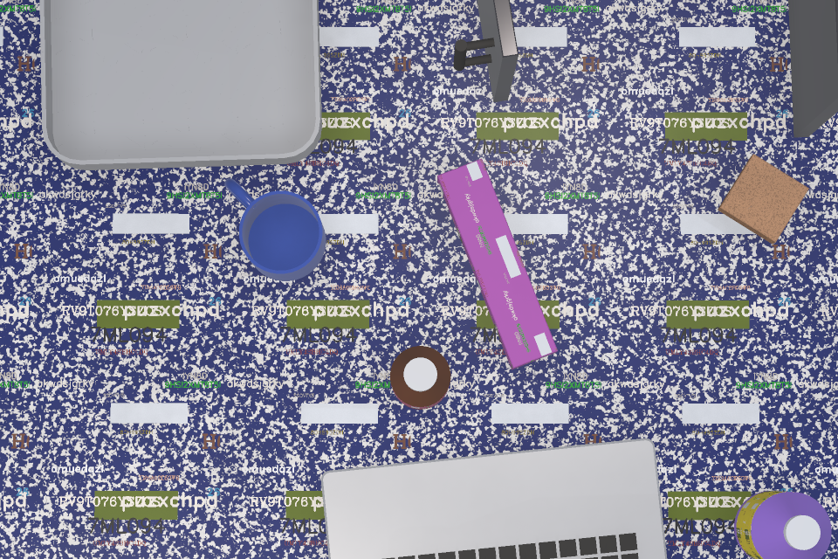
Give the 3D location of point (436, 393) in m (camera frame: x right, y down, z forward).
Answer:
(0.015, 0.103, 2.111)

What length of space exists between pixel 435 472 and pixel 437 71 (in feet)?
1.26

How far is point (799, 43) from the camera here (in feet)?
7.19

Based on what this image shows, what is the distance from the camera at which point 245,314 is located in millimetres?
2225

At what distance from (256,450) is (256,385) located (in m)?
0.06

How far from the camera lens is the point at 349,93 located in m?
2.24

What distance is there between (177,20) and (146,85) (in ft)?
0.23

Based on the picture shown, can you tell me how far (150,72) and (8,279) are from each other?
0.789 feet

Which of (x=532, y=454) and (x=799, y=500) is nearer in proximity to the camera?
(x=799, y=500)

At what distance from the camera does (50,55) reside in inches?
87.97

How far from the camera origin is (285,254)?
7.302 feet

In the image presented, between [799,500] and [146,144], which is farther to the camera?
[146,144]

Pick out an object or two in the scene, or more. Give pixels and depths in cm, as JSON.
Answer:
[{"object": "mug", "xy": [279, 233], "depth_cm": 222.7}, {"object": "box", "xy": [497, 264], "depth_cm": 219.0}]

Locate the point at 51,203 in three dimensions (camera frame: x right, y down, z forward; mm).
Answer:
(-352, -72, 2234)

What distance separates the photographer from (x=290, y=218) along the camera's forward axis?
2.23 m

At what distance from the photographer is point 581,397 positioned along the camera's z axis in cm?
221.8

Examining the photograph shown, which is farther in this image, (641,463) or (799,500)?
(641,463)

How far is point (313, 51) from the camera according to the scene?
224.3 centimetres
